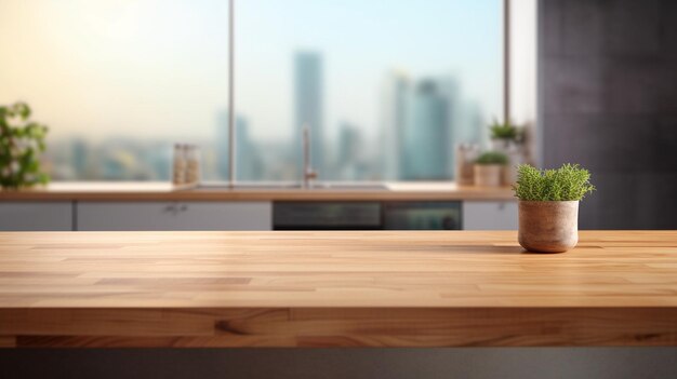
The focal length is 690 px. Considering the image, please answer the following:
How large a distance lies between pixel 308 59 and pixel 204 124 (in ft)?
2.38

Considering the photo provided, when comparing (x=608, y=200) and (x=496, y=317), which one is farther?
(x=608, y=200)

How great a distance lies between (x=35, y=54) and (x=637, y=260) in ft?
12.3

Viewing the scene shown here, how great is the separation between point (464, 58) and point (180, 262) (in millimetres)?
3187

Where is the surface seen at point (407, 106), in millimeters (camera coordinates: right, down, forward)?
(414, -502, 4168)

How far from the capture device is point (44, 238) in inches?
67.4

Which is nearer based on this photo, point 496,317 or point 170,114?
point 496,317

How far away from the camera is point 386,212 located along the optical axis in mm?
3381

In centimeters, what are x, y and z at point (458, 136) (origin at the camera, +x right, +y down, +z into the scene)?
(73, -32, 421)

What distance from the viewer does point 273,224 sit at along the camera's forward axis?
3354 millimetres

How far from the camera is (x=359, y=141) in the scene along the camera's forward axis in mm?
4152

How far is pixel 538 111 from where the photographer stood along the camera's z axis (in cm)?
363

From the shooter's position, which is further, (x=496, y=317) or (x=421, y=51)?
(x=421, y=51)

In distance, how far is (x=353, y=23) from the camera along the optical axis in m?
4.11

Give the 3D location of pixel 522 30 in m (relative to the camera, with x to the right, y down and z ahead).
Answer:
(1.03, -0.89, 3.85)

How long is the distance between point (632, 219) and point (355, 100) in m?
1.67

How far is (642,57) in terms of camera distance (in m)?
3.58

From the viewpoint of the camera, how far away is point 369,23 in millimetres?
4109

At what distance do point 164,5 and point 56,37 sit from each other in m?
0.67

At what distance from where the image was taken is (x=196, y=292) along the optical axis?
3.40 feet

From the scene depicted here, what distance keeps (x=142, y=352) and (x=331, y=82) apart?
2959 millimetres
